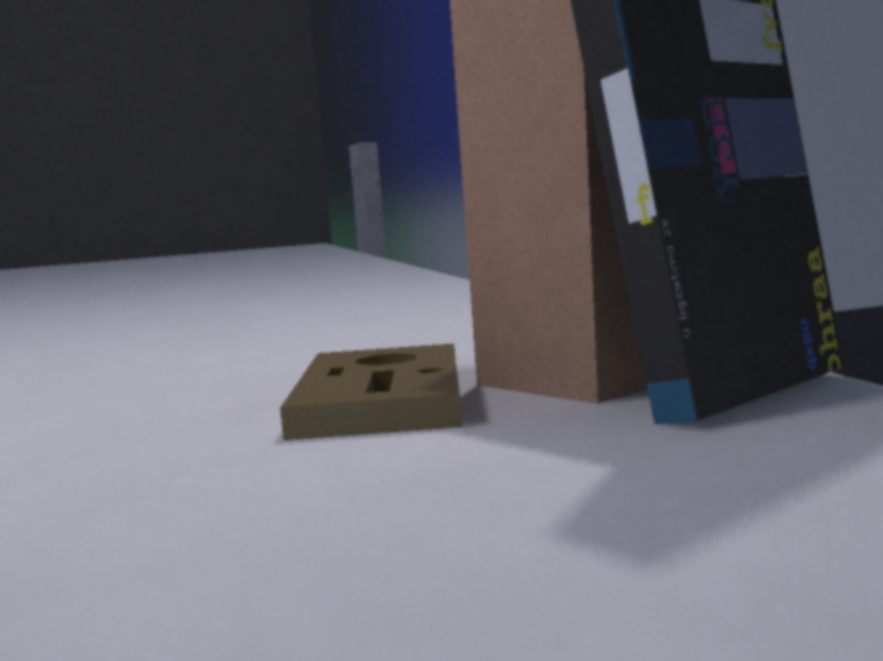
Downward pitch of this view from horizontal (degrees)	8
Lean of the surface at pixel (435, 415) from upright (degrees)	0
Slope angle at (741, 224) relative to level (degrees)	78
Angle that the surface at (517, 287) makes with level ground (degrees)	90
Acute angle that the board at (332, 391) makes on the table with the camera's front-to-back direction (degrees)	0
